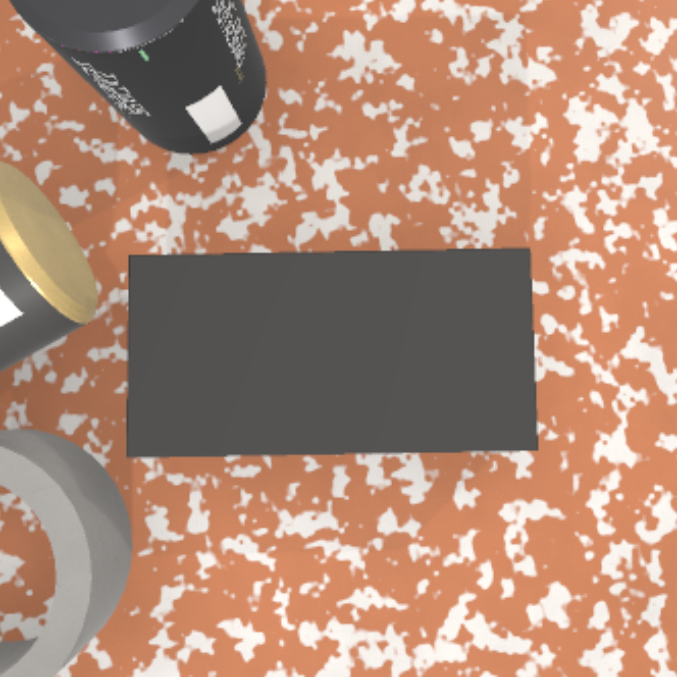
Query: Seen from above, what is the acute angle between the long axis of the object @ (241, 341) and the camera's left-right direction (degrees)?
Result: 1
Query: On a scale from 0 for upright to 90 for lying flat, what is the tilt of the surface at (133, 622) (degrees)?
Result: 90
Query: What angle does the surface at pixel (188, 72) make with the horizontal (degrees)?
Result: 90
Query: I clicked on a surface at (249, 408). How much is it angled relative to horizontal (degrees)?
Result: 0
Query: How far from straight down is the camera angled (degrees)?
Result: 3
